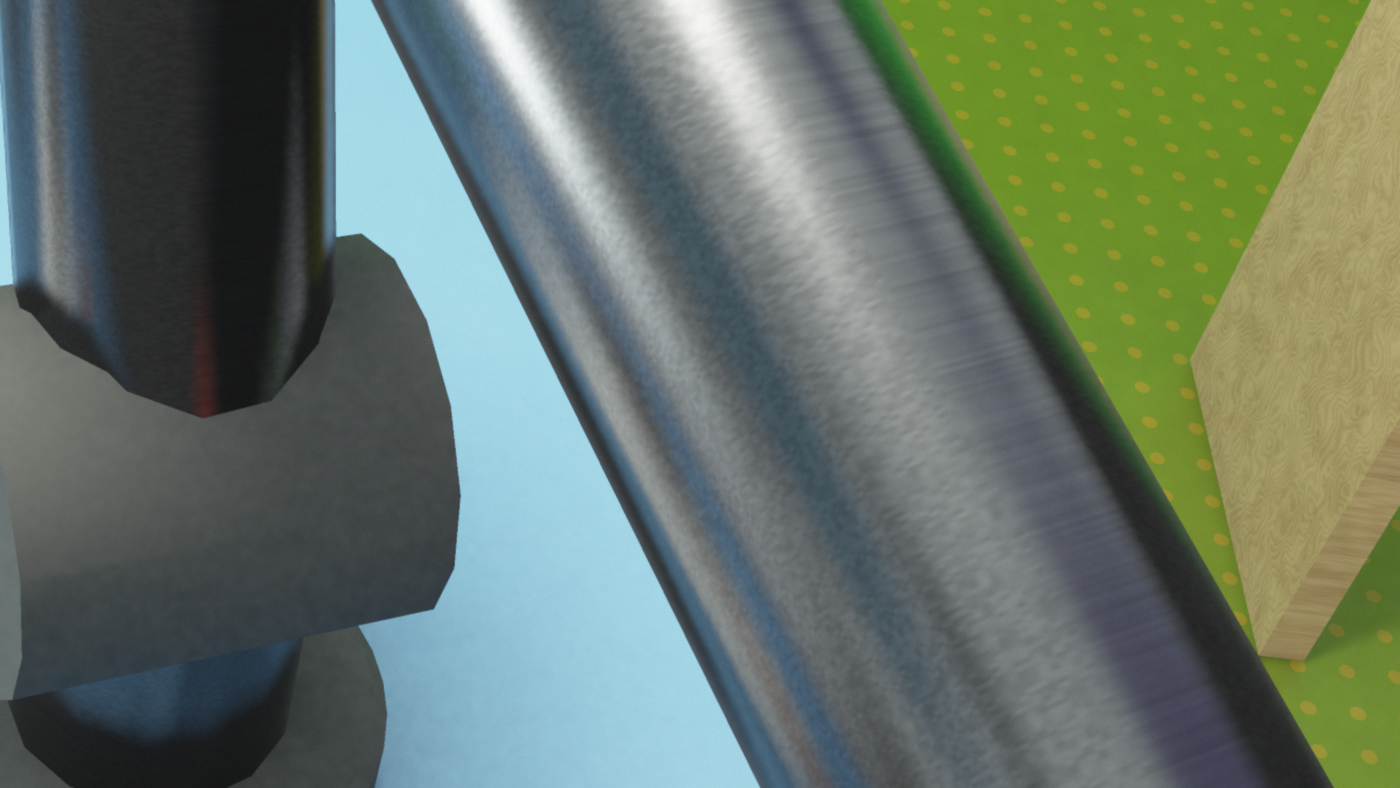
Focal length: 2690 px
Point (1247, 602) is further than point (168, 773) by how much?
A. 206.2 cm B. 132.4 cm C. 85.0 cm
B
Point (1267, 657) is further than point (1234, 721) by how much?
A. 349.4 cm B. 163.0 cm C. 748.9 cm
B
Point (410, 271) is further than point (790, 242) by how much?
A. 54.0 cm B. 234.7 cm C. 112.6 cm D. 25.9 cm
A
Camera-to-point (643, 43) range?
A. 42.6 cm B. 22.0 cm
A
